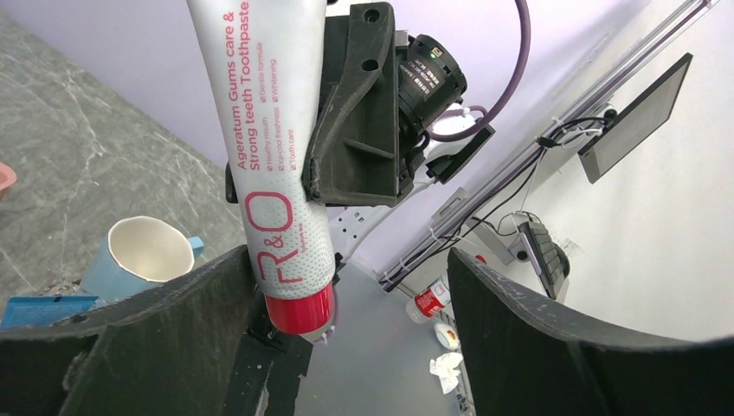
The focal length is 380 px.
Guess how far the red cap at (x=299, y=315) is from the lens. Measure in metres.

0.138 meters

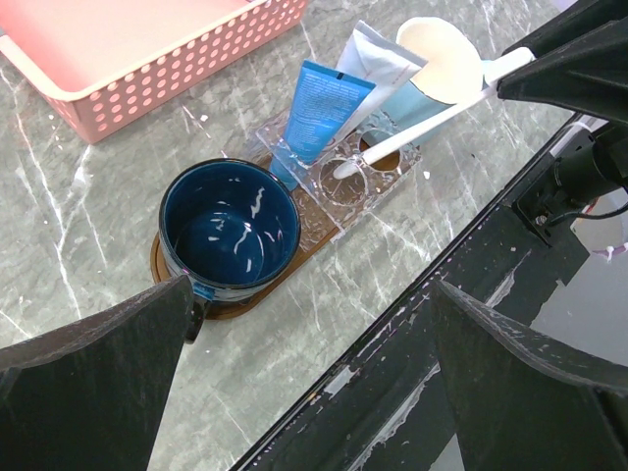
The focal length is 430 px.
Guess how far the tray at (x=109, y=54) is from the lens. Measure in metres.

0.393 meters

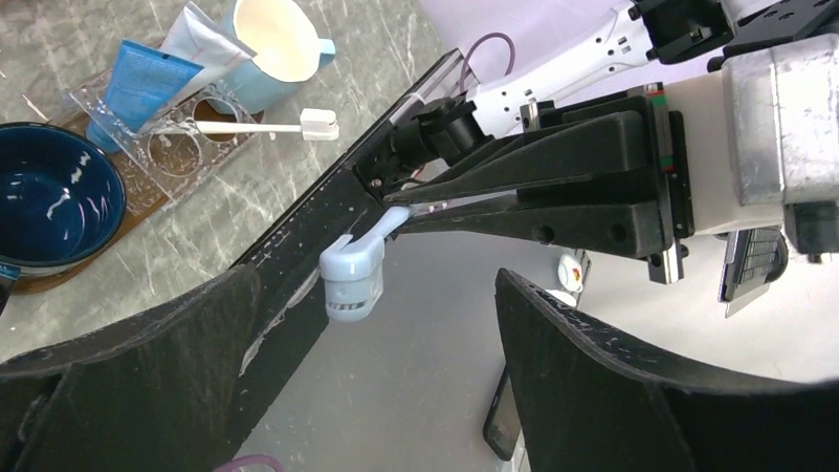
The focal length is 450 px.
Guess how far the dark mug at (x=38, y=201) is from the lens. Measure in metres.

0.326 meters

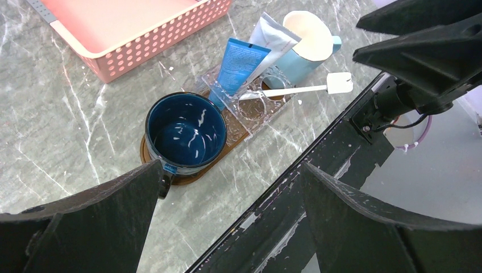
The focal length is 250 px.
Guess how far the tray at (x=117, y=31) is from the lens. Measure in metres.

0.394 meters

